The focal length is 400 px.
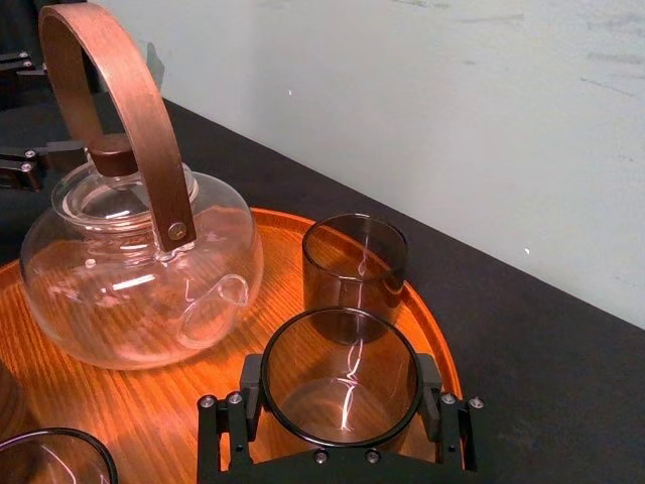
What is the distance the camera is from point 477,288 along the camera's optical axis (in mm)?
317

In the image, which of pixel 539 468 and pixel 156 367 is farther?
pixel 156 367

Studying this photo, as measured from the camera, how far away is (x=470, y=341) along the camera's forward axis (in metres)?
0.273

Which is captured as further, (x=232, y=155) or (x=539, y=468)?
(x=232, y=155)

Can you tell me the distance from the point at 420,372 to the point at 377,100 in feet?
0.956

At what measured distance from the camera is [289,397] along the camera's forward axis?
189 millimetres

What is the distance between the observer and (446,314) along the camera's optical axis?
0.294 meters

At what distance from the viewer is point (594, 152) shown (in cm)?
27.2

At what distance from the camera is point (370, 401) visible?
0.192 meters

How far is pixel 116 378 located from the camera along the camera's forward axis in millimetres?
239

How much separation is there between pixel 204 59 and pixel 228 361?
0.479 metres

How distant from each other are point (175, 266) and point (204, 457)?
4.20 inches

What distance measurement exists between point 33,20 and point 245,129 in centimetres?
53.7

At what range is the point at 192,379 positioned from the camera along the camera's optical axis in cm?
23.9

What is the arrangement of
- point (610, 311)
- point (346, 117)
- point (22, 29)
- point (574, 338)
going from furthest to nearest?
point (22, 29) > point (346, 117) > point (610, 311) > point (574, 338)

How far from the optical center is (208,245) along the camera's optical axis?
22.4 cm

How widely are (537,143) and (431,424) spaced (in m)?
0.237

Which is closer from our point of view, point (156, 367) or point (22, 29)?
point (156, 367)

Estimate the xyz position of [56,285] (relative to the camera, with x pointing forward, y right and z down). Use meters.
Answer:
(0.212, -0.144, 0.020)

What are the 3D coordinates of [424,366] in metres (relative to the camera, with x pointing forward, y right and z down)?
(0.169, 0.043, 0.051)

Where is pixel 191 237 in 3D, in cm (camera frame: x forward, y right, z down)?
(20.5, -6.9, -0.6)

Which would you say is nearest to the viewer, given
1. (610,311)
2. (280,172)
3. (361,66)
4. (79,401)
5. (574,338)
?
(79,401)

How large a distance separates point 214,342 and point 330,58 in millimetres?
309
